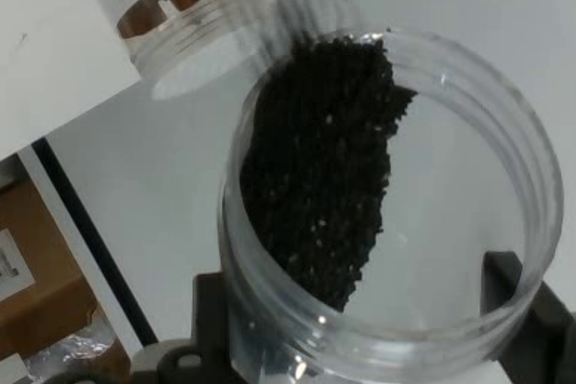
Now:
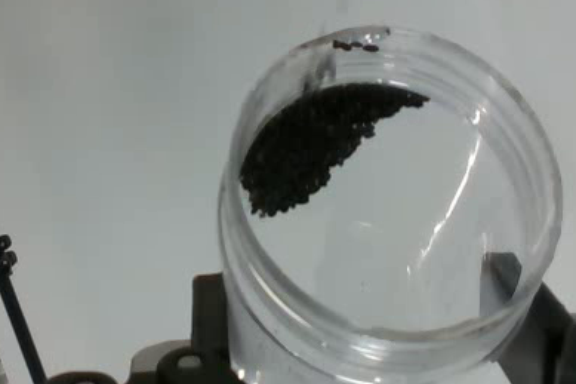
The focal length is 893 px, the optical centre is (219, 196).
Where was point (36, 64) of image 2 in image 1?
[216, 251]
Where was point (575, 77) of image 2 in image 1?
out of view
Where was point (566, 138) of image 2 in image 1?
out of view
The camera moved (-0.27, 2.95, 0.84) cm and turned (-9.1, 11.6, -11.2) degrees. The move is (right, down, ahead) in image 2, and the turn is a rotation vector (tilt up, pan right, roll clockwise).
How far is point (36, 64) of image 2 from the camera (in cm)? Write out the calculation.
Same point in image 1: (216, 251)
Lens distortion: small
Corrected for the turn = (216, 251) rotated by (9.1, -11.6, 11.2) degrees = (36, 89)
Shift in y = 89 - 64 = 25 px
Pixels from centre = 89 - 196 = -107 px
Depth = (focal length * move down - pixels from centre * move ahead) / shift = (893 * 2.95 - (-107) * 0.84) / 25 = (2634.35 - (-89.88)) / 25 = 2724.23 / 25 = 109.0 cm
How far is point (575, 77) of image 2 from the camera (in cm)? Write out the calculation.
Same point in image 1: out of view, so can't triangulate
Depth by eye: about 104.2 cm
